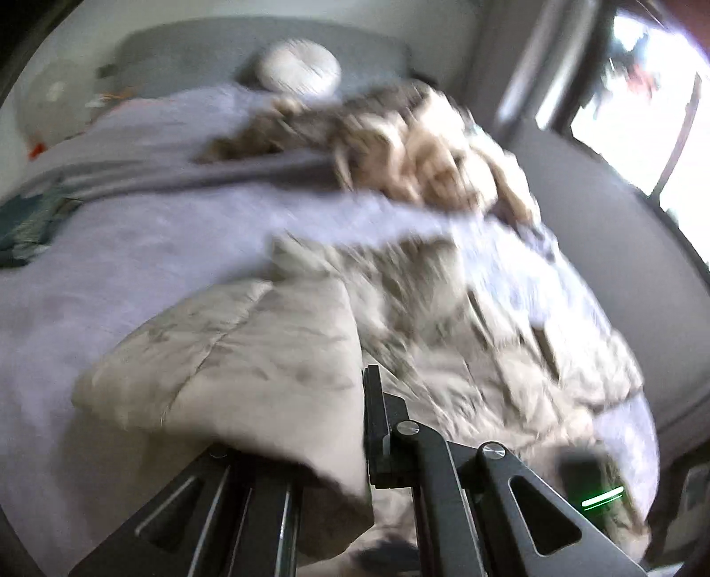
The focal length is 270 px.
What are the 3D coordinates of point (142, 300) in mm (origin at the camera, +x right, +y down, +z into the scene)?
(-231, -5, 231)

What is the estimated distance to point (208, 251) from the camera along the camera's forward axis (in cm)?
30.3

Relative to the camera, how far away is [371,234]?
1.362 ft

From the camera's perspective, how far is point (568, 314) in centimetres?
41.9

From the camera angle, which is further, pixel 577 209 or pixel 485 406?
pixel 577 209

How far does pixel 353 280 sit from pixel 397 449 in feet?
0.727

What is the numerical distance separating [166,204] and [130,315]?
0.723ft

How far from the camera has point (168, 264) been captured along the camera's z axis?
0.272m

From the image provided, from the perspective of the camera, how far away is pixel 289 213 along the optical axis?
1.299ft

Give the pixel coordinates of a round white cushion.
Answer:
[297,66]

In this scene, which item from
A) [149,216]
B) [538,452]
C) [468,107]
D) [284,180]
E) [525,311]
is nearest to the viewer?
[538,452]

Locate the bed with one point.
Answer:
(89, 275)

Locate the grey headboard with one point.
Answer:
(178,49)

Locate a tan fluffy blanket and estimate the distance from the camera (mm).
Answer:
[421,150], 439 mm

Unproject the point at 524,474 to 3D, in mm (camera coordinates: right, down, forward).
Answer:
(42, 42, 48)

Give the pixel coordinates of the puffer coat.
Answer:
(248, 355)

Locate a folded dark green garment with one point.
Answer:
(26, 222)

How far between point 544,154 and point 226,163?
54.51 inches

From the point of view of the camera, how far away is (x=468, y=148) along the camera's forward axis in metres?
0.472

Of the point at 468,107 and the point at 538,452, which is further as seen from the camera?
the point at 468,107

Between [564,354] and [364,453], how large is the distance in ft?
1.460

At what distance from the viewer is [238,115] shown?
0.570 m

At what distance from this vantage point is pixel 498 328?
32.2 centimetres
